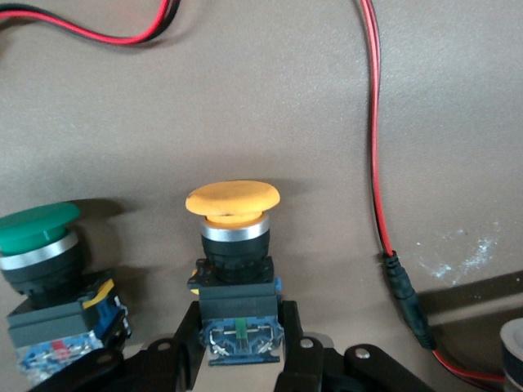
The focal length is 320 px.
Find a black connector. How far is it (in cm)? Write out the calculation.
Location: (407, 301)
Opposite edges: (398, 307), (418, 298)
Size in the image = sqrt((418 - 398)^2 + (307 - 298)^2) = 22 px
True size: about 1.1 cm
Depth = focal length * true size / size in the image = 320 * 1.1 / 22 = 16.0 cm
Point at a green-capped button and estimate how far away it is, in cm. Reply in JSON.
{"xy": [31, 229], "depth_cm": 12.5}
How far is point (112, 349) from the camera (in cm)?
11.4
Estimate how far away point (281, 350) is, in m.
0.148
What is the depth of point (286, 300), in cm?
16.6
